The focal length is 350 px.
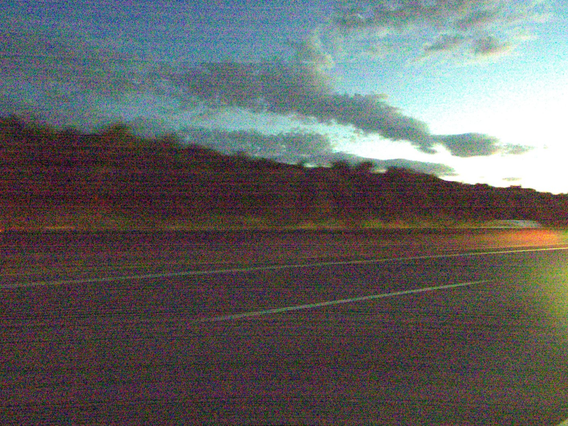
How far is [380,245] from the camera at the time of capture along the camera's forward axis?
13.4 m

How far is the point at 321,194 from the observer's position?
43.1m

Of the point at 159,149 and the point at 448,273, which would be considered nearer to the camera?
the point at 448,273

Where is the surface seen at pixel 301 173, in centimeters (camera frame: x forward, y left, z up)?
(4422, -223, 477)

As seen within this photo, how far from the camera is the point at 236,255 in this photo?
10216 millimetres

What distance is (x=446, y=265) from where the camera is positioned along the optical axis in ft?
35.1

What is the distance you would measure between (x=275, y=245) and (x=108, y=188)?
2417 centimetres

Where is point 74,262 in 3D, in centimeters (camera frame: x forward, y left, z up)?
(809, 490, -111)

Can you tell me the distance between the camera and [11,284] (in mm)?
6568

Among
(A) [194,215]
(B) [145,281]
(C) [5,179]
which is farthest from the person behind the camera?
(A) [194,215]

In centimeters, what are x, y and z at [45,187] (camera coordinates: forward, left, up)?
(2876, 1984, 203)

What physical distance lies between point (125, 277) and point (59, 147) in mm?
32416

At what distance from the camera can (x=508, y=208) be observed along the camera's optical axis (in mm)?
65261

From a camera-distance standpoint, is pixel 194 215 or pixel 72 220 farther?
pixel 194 215

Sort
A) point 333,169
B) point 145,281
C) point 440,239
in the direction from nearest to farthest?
1. point 145,281
2. point 440,239
3. point 333,169

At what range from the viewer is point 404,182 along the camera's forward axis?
5494 centimetres

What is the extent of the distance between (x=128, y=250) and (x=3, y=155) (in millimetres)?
27124

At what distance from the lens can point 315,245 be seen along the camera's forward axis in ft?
38.8

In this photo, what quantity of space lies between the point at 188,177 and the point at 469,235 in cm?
2588

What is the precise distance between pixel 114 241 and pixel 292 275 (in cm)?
450

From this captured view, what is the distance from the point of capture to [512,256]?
13363mm

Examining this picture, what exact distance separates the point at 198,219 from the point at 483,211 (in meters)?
53.0

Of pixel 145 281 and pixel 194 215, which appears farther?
pixel 194 215
